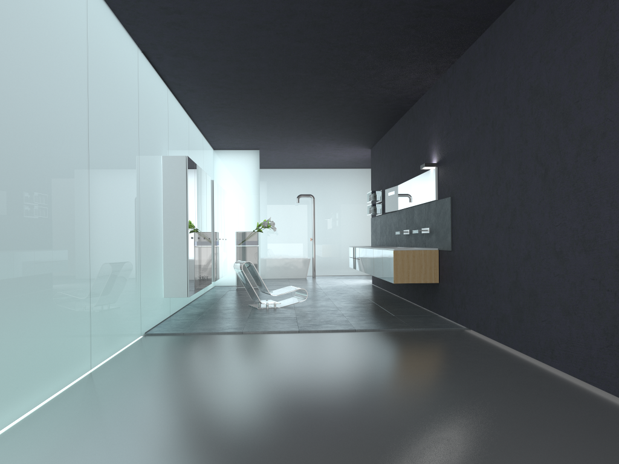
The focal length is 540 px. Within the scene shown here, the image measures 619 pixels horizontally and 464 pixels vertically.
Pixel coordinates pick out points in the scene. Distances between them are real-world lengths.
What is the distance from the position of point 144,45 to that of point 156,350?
12.8 feet

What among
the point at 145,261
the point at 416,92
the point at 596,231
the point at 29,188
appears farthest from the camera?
the point at 416,92

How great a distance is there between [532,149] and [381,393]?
9.60ft

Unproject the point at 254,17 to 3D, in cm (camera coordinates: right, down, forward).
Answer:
(-63, -259, 615)

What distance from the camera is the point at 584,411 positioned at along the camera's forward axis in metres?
3.82

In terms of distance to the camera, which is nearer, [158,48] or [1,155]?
[1,155]

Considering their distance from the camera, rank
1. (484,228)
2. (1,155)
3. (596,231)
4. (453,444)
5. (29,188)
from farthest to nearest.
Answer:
(484,228), (596,231), (29,188), (1,155), (453,444)

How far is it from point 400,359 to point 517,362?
3.79 ft

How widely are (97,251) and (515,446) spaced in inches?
164

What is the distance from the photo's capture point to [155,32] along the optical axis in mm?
6544

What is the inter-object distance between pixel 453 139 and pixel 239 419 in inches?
220

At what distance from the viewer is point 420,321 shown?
8082 mm

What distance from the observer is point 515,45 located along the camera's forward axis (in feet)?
18.9

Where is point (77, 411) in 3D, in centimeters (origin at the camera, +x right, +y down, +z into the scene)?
(-171, 123, 394)

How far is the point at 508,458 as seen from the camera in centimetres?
301

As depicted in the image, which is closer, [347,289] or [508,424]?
[508,424]

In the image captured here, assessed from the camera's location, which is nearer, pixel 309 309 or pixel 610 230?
pixel 610 230

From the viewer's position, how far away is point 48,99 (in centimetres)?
427

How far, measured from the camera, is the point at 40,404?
4113mm

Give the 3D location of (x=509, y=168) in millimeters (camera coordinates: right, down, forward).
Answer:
(2219, -831, 5952)

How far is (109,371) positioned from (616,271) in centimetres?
451

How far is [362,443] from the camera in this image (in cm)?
326

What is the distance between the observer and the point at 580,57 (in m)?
4.52
